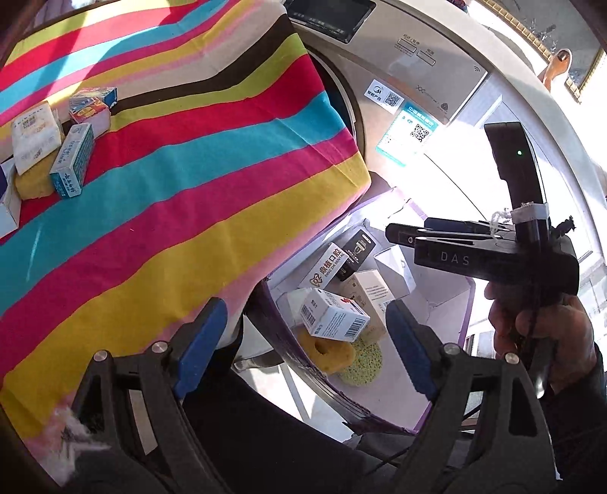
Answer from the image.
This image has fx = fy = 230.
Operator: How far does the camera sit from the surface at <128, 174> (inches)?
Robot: 6.1
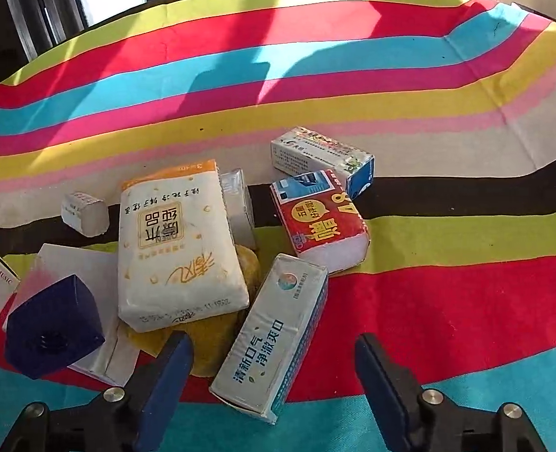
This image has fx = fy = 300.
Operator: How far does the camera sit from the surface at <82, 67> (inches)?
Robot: 13.0
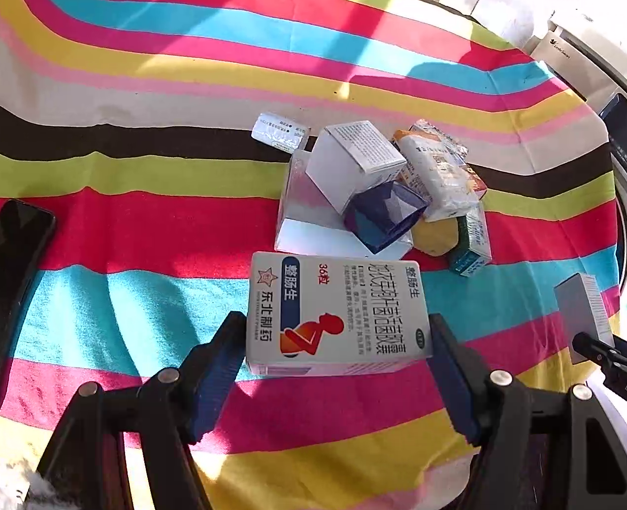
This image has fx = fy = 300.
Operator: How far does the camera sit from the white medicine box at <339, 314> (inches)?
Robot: 4.0
